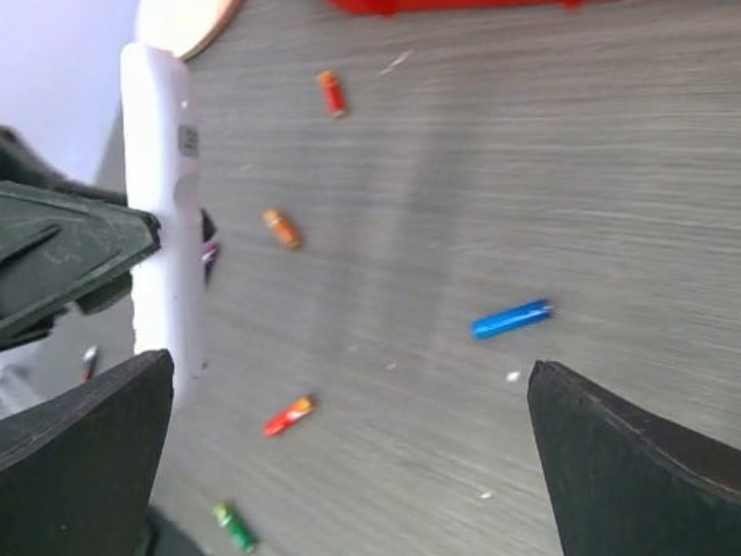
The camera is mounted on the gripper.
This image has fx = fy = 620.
Right now, the blue cylindrical battery is 0.184 meters from the gripper tips.
